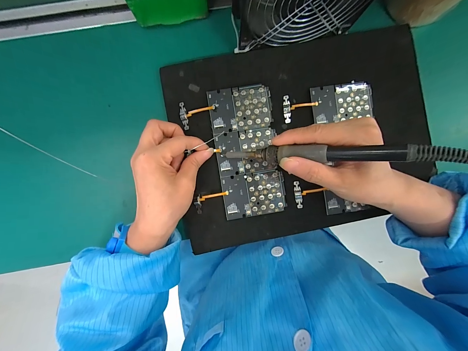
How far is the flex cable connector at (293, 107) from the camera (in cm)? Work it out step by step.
Opposite edges: (282, 104), (318, 104)
Actual span ~ 4.8 cm
Span in the image = 318 - 282 = 36 px
Focal length ~ 200 px
Depth = focal length * actual span / span in the image = 200 * 4.8 / 36 = 26.7 cm
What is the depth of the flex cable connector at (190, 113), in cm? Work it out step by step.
Opposite edges: (178, 105), (217, 105)
Actual span ~ 4.9 cm
Span in the image = 217 - 178 = 39 px
Depth = focal length * actual span / span in the image = 200 * 4.9 / 39 = 25.1 cm
